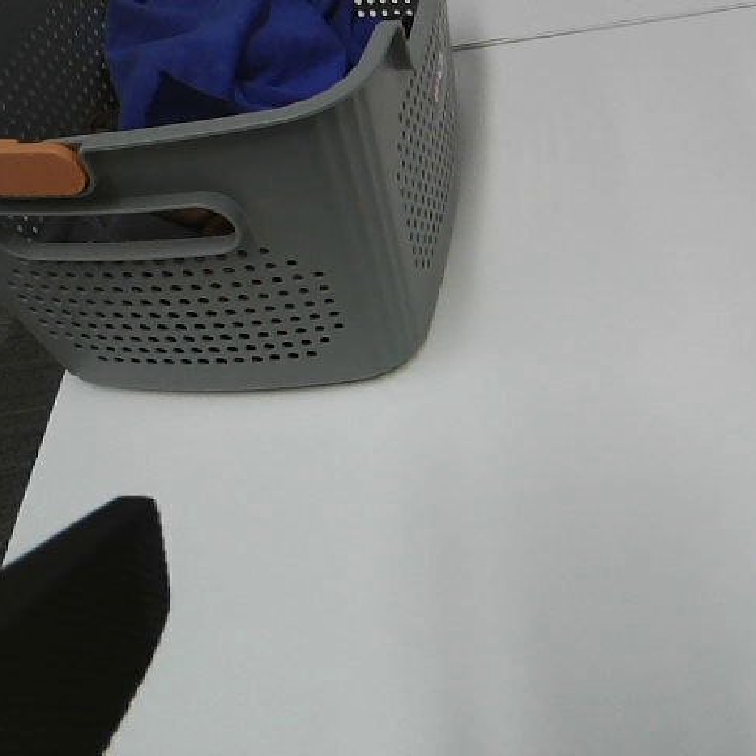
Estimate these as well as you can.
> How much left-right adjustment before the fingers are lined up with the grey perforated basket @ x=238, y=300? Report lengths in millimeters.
left 114 millimetres
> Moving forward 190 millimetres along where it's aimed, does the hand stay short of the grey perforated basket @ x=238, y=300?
yes
